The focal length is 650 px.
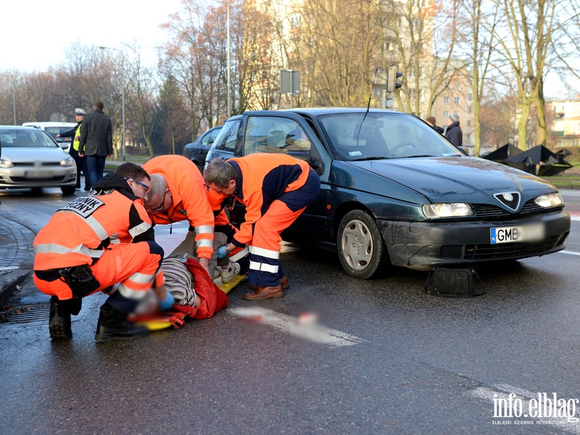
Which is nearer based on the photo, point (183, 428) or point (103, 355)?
point (183, 428)

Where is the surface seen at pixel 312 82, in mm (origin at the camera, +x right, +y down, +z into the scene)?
(1124, -6879, 33112)

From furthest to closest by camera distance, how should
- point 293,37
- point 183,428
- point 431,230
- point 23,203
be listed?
point 293,37
point 23,203
point 431,230
point 183,428

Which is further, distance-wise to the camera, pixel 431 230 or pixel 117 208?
pixel 431 230

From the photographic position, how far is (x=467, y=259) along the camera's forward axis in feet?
17.9

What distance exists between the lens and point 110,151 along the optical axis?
44.4ft

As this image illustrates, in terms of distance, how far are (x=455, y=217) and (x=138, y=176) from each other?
8.52ft

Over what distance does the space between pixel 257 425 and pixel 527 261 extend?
185 inches

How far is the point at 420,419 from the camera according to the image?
10.2 feet

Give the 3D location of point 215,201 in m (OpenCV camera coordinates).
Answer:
(-0.66, -0.14, 5.73)

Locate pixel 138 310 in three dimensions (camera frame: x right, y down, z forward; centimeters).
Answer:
(-106, 65, 451)

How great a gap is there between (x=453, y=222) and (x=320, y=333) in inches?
64.8

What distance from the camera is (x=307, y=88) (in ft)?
112

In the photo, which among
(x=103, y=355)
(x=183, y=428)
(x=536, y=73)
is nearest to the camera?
(x=183, y=428)

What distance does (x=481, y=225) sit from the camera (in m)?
5.42

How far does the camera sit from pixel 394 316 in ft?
16.2

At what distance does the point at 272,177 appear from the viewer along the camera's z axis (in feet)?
18.5

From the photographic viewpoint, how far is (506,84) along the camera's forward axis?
32836 mm

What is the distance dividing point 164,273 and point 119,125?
57.7 meters

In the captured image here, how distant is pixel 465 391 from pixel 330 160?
135 inches

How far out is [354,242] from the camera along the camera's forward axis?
613cm

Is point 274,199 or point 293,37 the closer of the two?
point 274,199

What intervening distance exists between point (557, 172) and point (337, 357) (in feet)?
78.2
